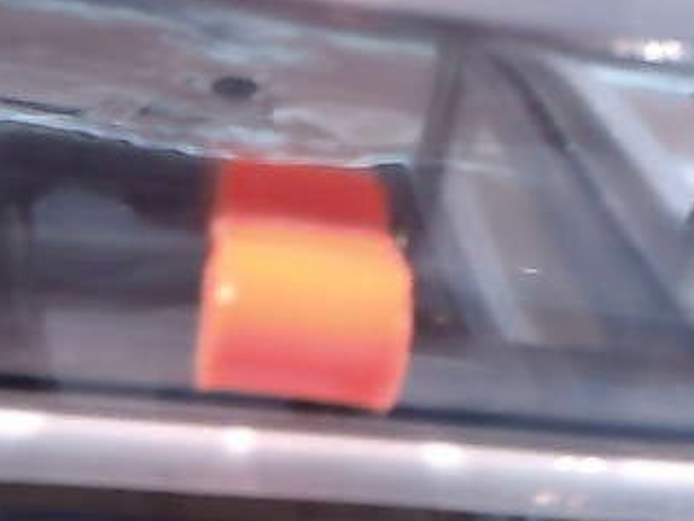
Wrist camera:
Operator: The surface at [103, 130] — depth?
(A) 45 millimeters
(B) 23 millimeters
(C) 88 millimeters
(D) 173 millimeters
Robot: C
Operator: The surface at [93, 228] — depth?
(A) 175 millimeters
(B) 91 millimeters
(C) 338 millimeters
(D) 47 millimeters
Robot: B
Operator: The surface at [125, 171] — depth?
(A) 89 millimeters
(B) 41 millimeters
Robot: A
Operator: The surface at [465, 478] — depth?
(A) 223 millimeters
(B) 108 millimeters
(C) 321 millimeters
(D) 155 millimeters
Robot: B
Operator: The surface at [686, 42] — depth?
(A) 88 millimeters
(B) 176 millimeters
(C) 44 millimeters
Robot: A
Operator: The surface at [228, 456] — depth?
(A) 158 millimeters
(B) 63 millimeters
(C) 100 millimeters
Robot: C
